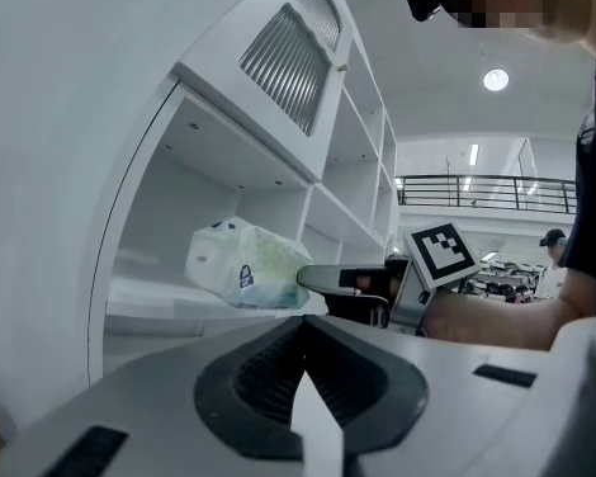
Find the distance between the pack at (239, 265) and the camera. The camera is 18.8 centimeters from the pack at (239, 265).
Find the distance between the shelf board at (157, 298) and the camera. The camera is 19.7 centimeters from the shelf board at (157, 298).
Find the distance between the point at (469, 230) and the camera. The camera is 320.5 centimeters from the point at (469, 230).
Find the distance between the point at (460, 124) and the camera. The camera is 346.6 centimeters from the point at (460, 124).
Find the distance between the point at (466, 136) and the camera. The camera is 348.8 centimeters from the point at (466, 136).
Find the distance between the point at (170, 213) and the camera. The camera is 37.1 centimeters from the point at (170, 213).
